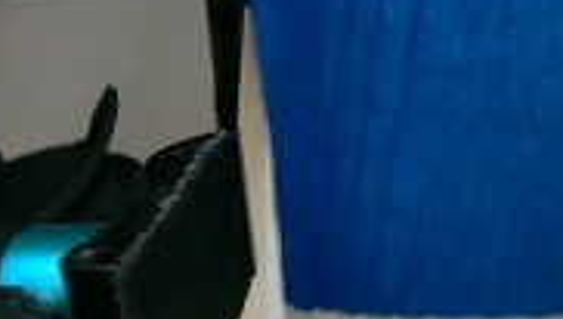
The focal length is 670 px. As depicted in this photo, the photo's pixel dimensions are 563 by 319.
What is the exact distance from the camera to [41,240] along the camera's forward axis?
9.1 cm

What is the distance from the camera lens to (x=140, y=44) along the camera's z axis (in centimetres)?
137.6

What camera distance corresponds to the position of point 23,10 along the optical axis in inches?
59.86

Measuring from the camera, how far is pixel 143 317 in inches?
3.11

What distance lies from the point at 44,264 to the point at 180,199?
1.7 cm

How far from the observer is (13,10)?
5.008 ft

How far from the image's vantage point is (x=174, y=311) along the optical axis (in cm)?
8.6

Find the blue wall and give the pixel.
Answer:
[502, 116]

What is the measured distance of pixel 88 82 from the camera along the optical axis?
1340 millimetres

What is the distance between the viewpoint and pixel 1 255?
0.091m

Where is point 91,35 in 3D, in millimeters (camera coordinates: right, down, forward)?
(-352, -235, 1424)

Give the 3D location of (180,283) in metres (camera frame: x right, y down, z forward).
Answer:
(-0.012, 0.016, 0.088)
